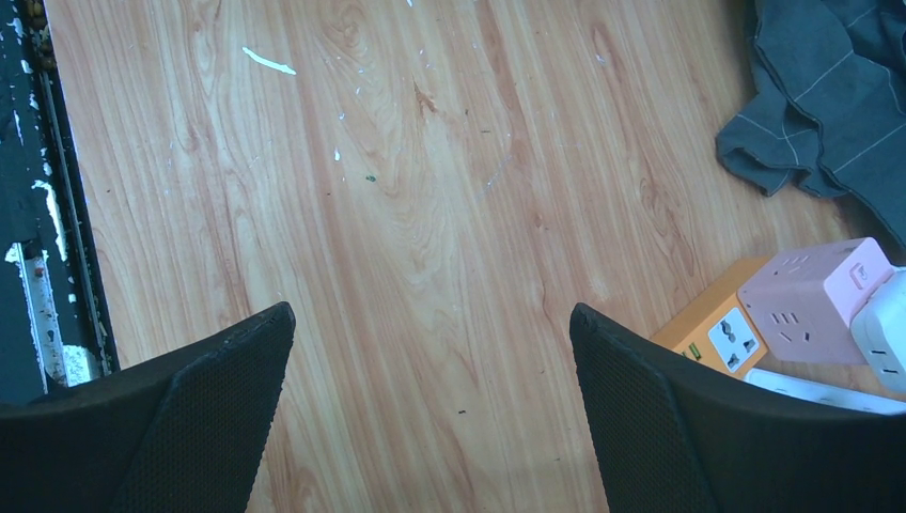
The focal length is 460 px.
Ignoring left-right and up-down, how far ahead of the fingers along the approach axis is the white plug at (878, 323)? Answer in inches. 2.1 inches or so.
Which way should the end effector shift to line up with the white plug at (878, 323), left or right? Pretty sure it's right.
